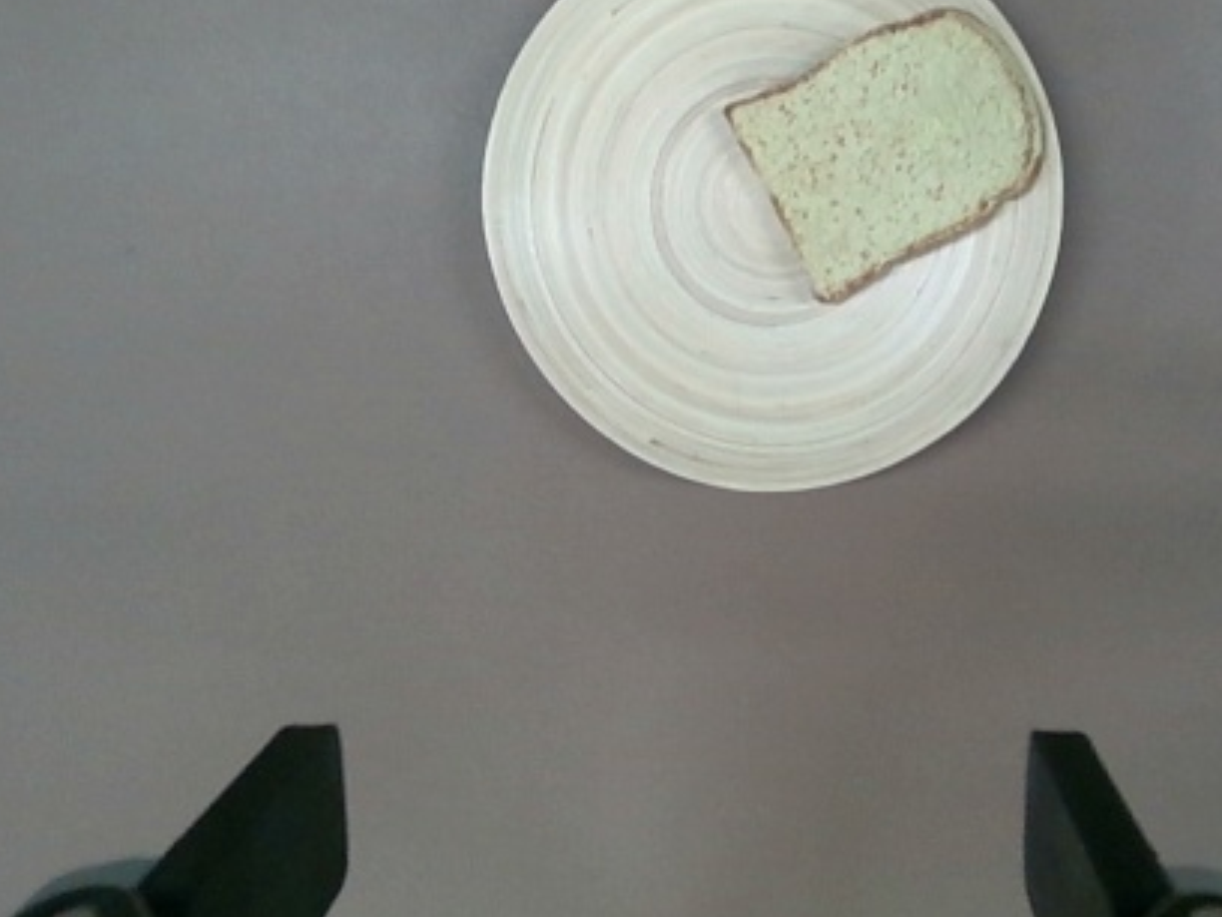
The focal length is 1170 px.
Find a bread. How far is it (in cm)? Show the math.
Location: (891, 151)
Opposite edges: (777, 208), (1026, 77)
Span in pixels = sqrt((1026 - 777)^2 + (208 - 77)^2) = 281 px
Real span: about 14.3 cm
Distance from the camera = focal length * real span / span in pixels = 1170 * 14.3 / 281 = 59.5 cm
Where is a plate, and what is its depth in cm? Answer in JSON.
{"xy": [645, 265], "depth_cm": 63.8}
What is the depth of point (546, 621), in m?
0.681
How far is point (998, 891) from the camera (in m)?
0.689
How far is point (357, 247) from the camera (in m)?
0.657
